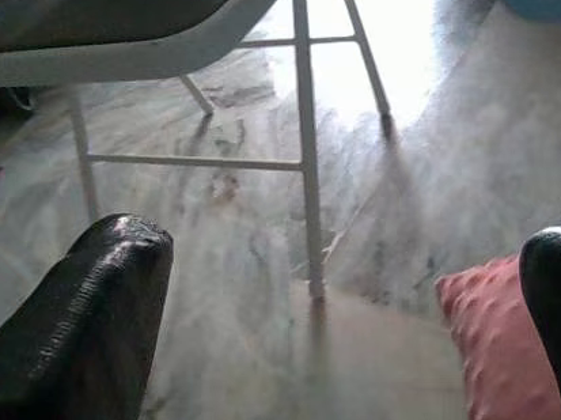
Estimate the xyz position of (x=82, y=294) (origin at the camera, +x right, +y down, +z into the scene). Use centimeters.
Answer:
(-2.5, 1.1, 7.2)

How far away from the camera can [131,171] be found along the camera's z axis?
3.693 feet

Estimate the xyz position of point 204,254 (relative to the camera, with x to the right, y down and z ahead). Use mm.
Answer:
(-125, 74, 916)

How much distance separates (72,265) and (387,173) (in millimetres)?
873

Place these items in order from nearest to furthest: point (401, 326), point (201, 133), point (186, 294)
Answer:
point (401, 326), point (186, 294), point (201, 133)

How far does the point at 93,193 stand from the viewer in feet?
3.131

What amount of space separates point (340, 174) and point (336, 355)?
0.340m

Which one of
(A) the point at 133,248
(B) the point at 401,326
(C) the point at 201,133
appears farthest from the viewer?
(C) the point at 201,133

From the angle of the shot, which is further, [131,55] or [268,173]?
[268,173]

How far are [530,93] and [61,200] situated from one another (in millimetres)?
930

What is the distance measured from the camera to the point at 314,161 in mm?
737

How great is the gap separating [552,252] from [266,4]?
2.010ft

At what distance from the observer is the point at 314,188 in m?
0.749

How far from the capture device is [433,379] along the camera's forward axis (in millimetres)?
665

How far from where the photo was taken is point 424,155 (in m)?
0.929

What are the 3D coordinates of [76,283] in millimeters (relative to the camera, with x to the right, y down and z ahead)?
(-27, 10, 74)

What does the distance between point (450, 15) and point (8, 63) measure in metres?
0.911

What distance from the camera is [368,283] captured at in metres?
0.792

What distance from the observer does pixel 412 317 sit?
0.736m

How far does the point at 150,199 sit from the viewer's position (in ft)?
3.447

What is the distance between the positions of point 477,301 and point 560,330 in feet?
0.851

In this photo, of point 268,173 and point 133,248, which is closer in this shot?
point 133,248

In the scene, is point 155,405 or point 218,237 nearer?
point 155,405
